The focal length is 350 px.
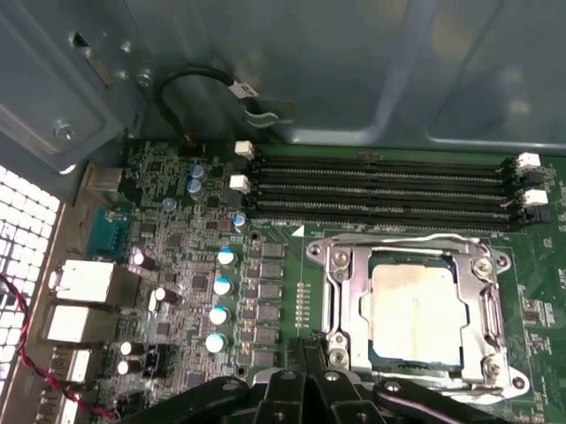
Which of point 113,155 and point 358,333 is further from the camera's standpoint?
point 113,155

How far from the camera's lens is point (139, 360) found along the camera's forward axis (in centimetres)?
16.4

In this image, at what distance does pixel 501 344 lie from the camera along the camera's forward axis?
16.0 cm

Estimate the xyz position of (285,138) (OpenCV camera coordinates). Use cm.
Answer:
(0.2, -4.6, 20.7)

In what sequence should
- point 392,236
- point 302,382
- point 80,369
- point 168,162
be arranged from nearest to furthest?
point 302,382 → point 80,369 → point 392,236 → point 168,162

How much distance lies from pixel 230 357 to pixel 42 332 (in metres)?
0.082

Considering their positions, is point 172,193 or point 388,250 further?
point 172,193

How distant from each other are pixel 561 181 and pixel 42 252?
0.265 m

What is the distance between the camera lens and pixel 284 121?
0.194m

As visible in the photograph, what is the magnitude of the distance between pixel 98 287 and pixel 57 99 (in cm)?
7.9

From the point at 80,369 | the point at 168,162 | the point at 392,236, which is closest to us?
the point at 80,369

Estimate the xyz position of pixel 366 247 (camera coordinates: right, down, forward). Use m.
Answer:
(0.043, 0.016, 0.179)

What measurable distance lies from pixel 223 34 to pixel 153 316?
5.37 inches

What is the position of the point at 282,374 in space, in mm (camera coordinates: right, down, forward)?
(0, 49, 108)

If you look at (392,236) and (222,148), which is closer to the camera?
(392,236)

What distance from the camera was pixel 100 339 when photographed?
0.162m

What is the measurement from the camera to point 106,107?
0.473 ft

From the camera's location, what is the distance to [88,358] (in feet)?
0.516

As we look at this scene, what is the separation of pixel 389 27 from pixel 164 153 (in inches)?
5.53

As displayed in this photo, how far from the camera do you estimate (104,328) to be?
165 millimetres

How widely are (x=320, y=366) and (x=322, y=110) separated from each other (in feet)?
0.410

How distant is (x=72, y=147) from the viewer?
0.474 feet

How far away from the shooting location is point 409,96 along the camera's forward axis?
0.545ft
